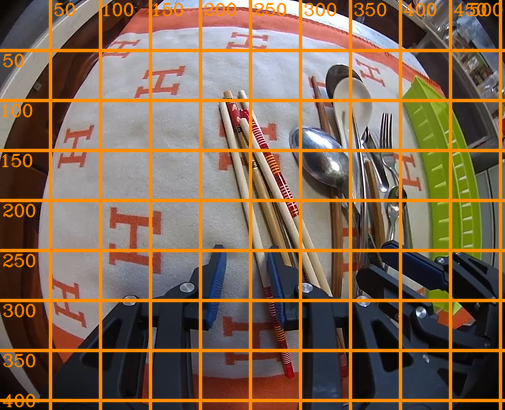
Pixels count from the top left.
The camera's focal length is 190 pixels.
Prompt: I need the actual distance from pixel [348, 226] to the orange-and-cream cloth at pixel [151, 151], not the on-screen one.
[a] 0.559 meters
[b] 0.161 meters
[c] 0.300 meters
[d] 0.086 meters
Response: b

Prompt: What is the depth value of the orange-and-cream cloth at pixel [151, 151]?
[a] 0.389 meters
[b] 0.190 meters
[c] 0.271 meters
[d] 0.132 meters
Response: d

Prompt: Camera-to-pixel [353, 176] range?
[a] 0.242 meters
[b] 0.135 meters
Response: b

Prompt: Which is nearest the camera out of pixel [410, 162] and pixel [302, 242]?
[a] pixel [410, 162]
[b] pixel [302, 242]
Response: b

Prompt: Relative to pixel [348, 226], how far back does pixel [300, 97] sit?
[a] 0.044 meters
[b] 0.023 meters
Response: b

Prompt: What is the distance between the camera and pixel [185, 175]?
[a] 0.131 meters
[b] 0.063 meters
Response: a

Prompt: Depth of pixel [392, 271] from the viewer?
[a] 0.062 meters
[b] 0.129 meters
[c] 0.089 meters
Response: b

